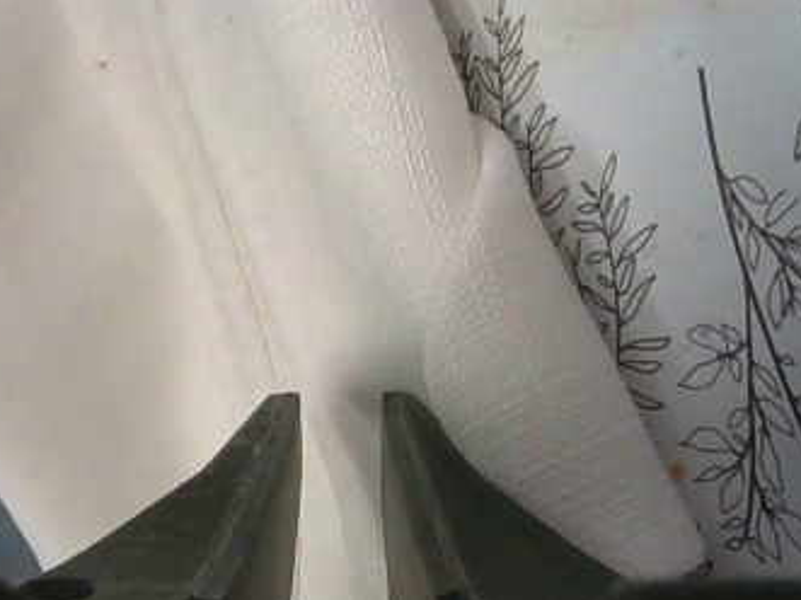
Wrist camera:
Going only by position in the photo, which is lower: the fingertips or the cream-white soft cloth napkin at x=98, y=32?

the fingertips

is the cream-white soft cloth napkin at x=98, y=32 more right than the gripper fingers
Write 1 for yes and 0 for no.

0

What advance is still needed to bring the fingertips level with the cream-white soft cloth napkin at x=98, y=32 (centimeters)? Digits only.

9.3

